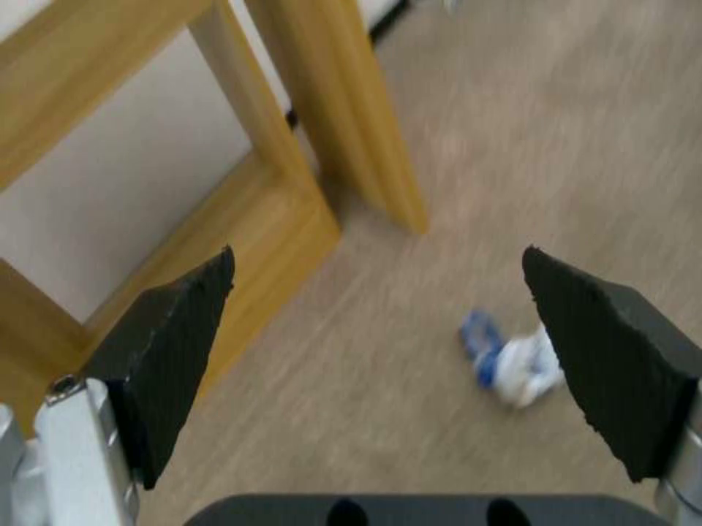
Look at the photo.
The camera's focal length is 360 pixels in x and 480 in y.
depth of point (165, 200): 95.5 centimetres
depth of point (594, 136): 55.2 centimetres
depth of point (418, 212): 59.1 centimetres
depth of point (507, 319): 46.6 centimetres
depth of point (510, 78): 71.9 centimetres
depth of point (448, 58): 87.2 centimetres
